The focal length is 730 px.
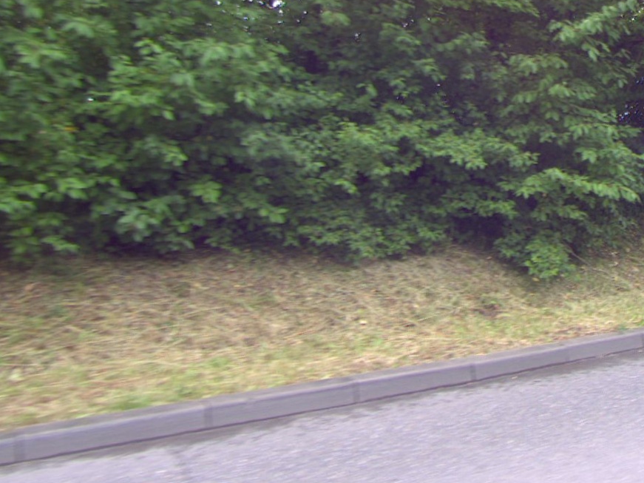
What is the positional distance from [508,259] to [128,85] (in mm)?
4592

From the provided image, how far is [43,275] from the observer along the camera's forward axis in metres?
6.44

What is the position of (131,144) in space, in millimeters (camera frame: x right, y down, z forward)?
(-1625, -812, 6489)

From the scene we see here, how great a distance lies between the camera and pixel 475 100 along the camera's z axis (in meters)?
8.31

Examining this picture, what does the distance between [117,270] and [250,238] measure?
4.47ft

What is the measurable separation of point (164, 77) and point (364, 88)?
2.11 metres

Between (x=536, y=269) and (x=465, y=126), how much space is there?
5.85 ft

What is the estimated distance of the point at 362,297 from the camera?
279 inches

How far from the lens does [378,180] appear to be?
7716mm

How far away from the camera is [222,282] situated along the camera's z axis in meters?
6.85

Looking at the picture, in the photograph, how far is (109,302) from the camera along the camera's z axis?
636 centimetres

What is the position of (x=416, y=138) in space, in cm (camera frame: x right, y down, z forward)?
(101, -105, 766)

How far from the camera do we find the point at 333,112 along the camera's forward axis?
7.88 m

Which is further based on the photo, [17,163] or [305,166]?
[305,166]

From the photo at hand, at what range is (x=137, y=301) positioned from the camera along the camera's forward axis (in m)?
6.41

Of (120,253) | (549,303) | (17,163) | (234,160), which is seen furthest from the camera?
(234,160)

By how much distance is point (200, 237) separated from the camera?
24.3 ft

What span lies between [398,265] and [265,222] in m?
1.48

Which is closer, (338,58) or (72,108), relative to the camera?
(72,108)

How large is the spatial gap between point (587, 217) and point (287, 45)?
13.9 ft

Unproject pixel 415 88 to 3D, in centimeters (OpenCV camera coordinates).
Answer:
(110, -173, 840)

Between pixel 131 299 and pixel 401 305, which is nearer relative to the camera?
pixel 131 299

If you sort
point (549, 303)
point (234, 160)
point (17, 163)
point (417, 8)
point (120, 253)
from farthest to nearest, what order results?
point (417, 8), point (234, 160), point (549, 303), point (120, 253), point (17, 163)
